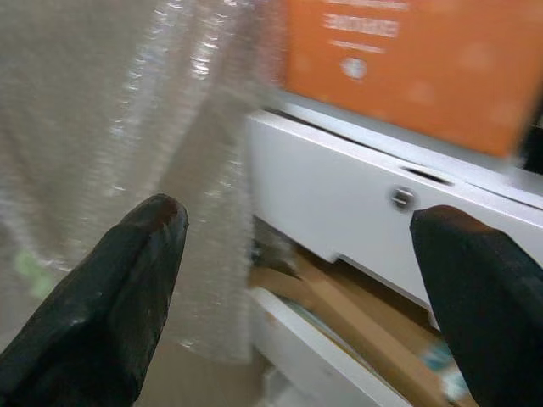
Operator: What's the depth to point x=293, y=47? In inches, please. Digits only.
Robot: 12.8
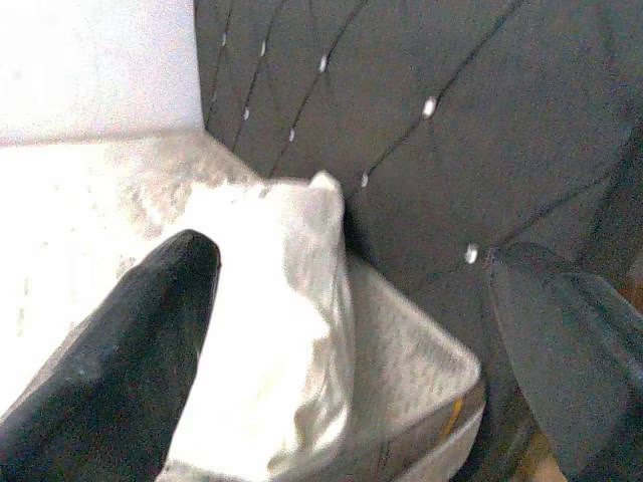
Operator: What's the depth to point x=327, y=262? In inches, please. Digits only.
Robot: 23.3
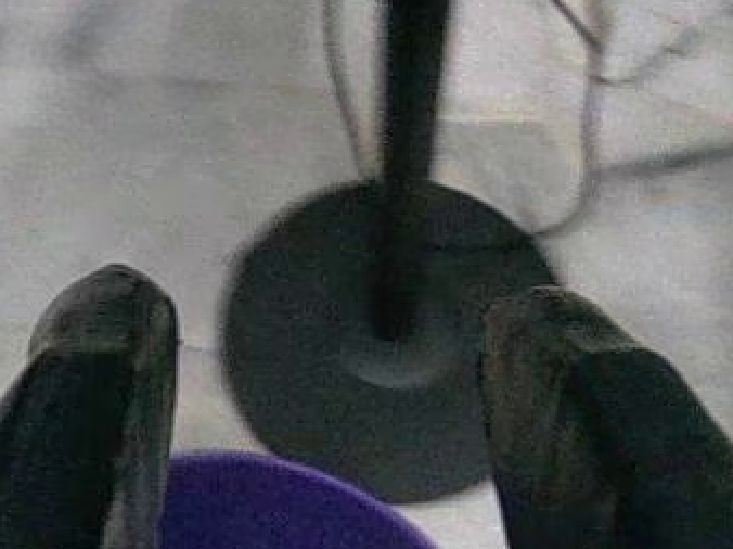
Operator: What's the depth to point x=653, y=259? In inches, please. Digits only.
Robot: 32.0
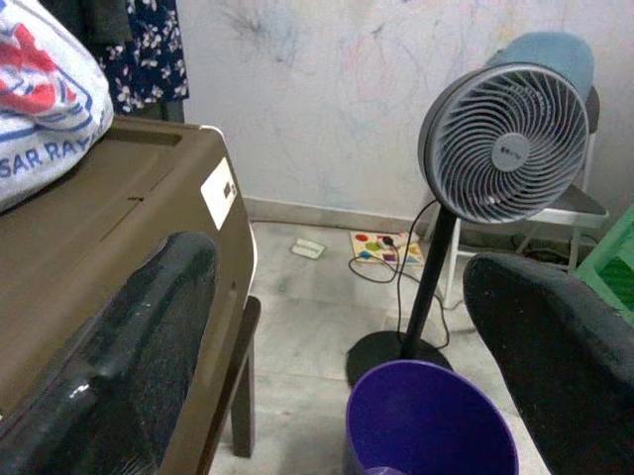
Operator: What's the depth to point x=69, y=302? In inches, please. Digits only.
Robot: 9.1
